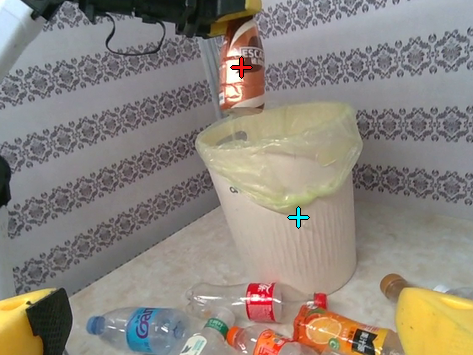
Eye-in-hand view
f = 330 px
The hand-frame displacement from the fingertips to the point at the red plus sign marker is 1 cm right, 2 cm up and 35 cm forward.
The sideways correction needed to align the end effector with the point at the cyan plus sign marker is 10 cm right.
